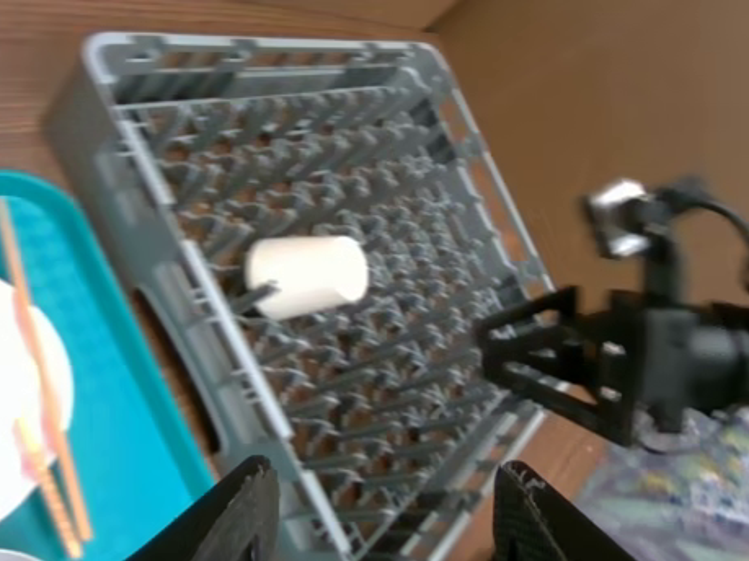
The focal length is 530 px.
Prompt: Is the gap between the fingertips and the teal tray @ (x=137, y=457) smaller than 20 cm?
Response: no

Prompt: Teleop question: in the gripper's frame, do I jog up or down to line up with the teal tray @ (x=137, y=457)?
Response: down

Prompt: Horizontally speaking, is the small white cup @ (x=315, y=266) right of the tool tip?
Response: no

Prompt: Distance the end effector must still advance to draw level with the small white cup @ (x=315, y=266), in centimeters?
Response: 33.8 cm

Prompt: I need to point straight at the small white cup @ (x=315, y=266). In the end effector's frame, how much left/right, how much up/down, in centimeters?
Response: left by 6.0 cm, down by 10.2 cm

